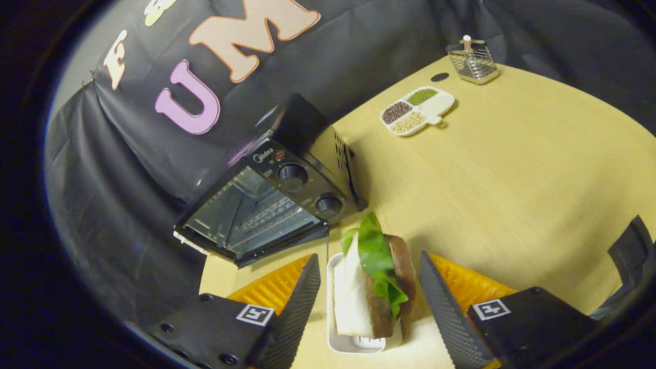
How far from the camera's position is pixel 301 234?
1.157ft

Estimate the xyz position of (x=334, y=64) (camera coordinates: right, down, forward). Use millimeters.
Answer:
(2, -422, 583)

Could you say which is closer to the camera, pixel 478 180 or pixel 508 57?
pixel 478 180

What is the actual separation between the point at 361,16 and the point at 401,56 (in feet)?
0.666

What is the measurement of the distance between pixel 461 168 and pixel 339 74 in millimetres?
528

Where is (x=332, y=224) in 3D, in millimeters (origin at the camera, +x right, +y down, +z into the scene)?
(6, 78, 366)

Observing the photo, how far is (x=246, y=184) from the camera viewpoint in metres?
0.537

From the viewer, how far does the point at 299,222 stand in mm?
353

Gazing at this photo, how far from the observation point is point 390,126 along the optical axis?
1.433 ft

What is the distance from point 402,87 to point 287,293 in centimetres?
65.5

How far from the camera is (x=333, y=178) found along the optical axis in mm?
285

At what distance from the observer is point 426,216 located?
0.842 feet

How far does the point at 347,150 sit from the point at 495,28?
2.621 ft

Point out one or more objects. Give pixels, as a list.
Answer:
- sandwich (375,282)

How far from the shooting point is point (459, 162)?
274 millimetres

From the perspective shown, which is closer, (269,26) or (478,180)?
(478,180)

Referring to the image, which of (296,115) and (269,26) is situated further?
(269,26)

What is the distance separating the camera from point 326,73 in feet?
1.984
